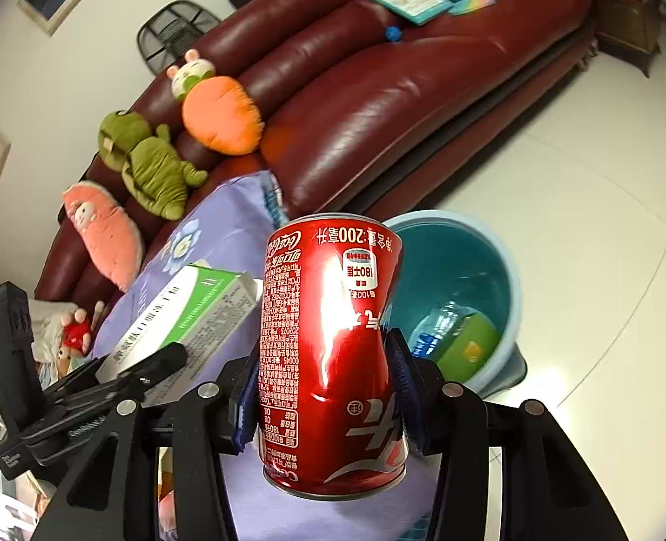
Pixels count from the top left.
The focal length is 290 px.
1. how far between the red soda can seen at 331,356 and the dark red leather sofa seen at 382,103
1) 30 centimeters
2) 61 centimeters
2
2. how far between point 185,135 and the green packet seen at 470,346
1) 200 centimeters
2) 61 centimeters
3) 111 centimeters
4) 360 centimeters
3
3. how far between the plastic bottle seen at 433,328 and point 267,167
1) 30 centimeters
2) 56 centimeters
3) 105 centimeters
2
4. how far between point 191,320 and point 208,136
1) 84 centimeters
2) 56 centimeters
1
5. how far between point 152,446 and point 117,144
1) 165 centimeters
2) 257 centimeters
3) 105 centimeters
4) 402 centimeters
3
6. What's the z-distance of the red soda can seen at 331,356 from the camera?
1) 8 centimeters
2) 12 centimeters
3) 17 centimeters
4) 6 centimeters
1
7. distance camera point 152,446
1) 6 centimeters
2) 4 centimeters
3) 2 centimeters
1
